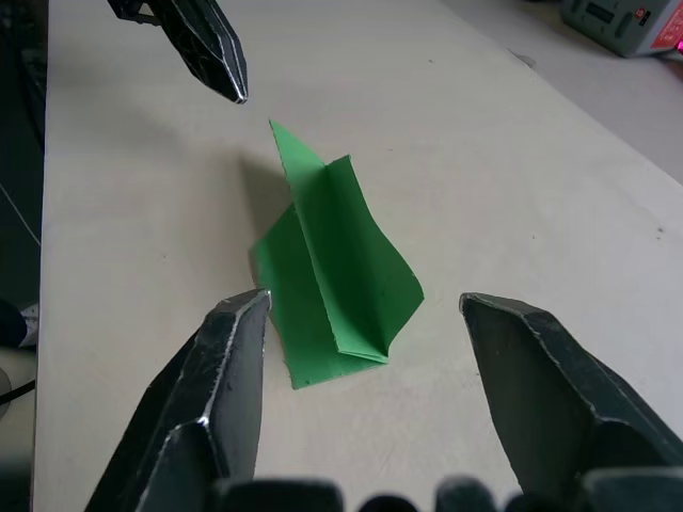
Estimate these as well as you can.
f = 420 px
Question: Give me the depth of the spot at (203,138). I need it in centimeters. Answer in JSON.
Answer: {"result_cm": 25.4}

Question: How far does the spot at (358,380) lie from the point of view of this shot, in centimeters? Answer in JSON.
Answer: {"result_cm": 16.8}

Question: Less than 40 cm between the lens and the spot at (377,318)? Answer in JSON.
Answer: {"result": true}

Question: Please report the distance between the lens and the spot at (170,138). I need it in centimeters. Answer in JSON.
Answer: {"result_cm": 24.9}

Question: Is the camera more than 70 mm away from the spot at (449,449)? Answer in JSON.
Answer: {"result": true}

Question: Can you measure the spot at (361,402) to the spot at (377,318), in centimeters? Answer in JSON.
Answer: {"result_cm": 3.7}

